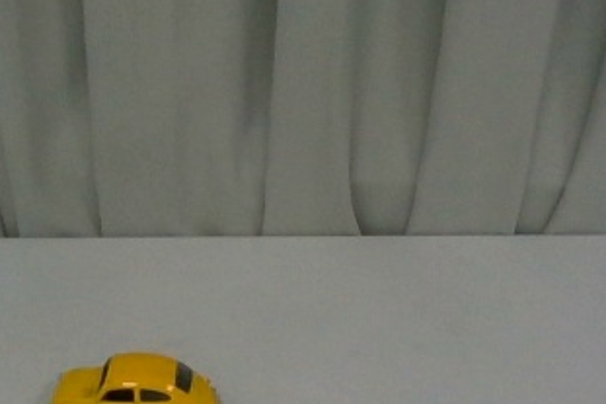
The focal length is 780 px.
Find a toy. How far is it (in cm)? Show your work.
Position in the image: (139, 391)
Endpoints: (53, 396), (217, 396)
Span in pixels = 217 - 53 = 164 px
Actual span ≈ 9.8 cm
Distance = focal length * actual span / span in pixels = 780 * 9.8 / 164 = 46.6 cm
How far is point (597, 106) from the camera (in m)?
0.601
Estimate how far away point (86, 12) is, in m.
0.554
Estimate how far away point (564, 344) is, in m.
0.560
